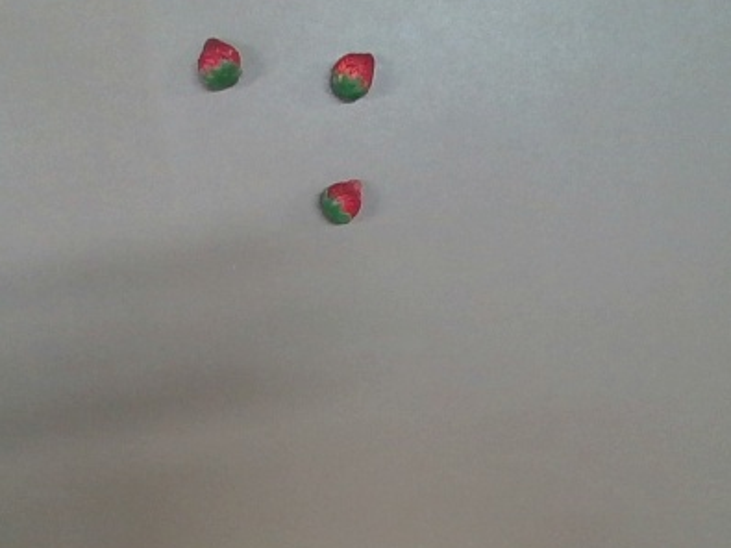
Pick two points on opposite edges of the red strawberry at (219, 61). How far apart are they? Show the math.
Real size ≈ 3.4 cm
Edges: (219, 41), (219, 89)
Size in pixels = 89 - 41 = 48 px
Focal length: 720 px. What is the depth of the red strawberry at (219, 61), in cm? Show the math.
Depth = focal length · real size / size in pixels = 720 · 3.4 / 48 = 51.0 cm
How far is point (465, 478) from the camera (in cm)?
66.8
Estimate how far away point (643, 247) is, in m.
0.594
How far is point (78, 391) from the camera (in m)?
0.650
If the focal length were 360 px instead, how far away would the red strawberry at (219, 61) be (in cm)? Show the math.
Depth = focal length · real size / size in pixels = 360 · 3.4 / 48 = 25.5 cm
